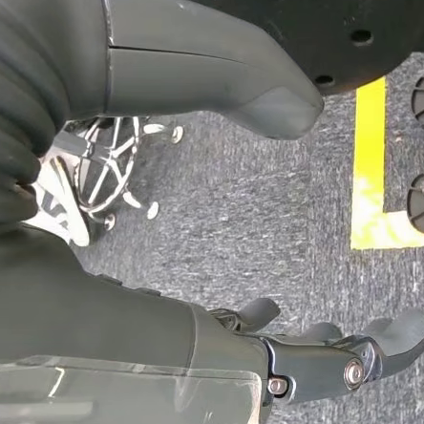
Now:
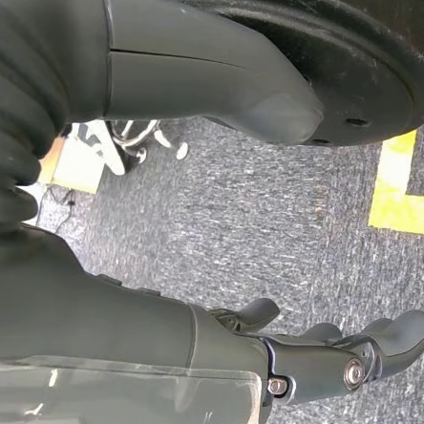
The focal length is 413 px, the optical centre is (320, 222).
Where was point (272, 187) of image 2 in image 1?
[249, 229]
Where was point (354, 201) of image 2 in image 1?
[334, 228]
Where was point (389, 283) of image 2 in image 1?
[380, 301]
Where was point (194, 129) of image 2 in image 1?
[163, 187]
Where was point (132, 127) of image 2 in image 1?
[100, 191]
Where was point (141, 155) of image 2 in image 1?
[110, 221]
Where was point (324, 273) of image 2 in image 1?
[313, 305]
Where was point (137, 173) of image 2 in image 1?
[107, 240]
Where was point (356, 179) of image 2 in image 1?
[333, 206]
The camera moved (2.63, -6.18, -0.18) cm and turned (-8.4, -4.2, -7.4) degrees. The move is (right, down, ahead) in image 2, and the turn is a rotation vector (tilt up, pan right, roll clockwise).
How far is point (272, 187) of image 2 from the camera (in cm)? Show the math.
In image 1: (249, 229)
Lens distortion: small
With the camera's turn undone = (249, 229) rotated by (8.4, 4.2, 7.4) degrees = (283, 161)
Parallax in y = 161 − 187 = -26 px
Pixels from centre = 161 − 222 = -61 px
Depth = (focal length × move down − pixels from centre × move ahead) / parallax = (413 × (-6.18) − (-61) × (-0.18)) / (-26) = (-2552.34 − 10.98) / (-26) = -2563.32 / (-26) = 98.6 cm
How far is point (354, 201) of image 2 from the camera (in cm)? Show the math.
In image 1: (334, 228)
Lens distortion: small
With the camera's turn undone = (334, 228) rotated by (8.4, 4.2, 7.4) degrees = (368, 171)
Parallax in y = 171 − 201 = -30 px
Pixels from centre = 171 − 222 = -51 px
Depth = (focal length × move down − pixels from centre × move ahead) / parallax = (413 × (-6.18) − (-51) × (-0.18)) / (-30) = (-2552.34 − 9.18) / (-30) = -2561.52 / (-30) = 85.4 cm
